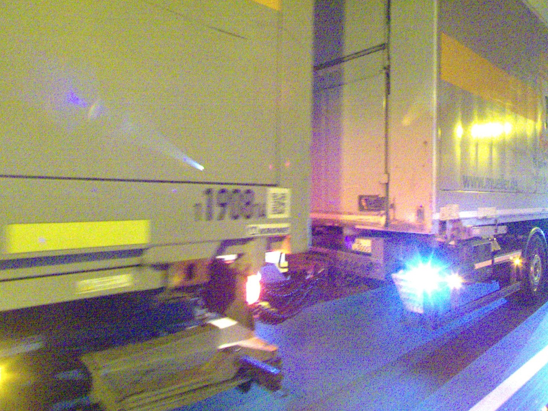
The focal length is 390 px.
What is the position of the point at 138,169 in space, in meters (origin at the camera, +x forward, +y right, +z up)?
(1.44, -0.51, 0.13)

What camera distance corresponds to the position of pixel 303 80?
2.20 metres

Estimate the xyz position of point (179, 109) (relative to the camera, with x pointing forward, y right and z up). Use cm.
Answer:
(163, -40, 39)

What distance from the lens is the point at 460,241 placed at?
382 centimetres

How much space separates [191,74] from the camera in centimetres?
157

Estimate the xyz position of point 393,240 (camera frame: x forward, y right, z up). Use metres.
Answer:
(4.03, 1.22, -0.34)

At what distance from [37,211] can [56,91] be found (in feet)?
1.34

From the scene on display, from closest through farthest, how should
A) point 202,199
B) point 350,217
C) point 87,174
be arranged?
1. point 87,174
2. point 202,199
3. point 350,217

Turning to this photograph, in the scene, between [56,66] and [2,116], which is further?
[56,66]

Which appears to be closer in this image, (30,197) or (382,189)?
(30,197)

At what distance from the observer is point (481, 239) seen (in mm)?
4034

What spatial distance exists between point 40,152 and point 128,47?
1.56 ft

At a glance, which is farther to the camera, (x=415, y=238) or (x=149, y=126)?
(x=415, y=238)

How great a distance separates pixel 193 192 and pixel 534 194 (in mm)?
5098

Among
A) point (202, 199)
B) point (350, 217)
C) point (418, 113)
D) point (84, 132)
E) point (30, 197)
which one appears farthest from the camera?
point (350, 217)

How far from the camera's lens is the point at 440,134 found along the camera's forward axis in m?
3.31

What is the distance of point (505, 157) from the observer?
14.4ft

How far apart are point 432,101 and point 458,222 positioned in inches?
43.7

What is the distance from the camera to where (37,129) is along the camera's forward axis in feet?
4.02

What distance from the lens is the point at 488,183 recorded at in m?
4.08

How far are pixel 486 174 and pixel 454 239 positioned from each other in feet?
2.51

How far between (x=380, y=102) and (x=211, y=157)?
2455mm

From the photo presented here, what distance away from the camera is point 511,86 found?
14.7ft
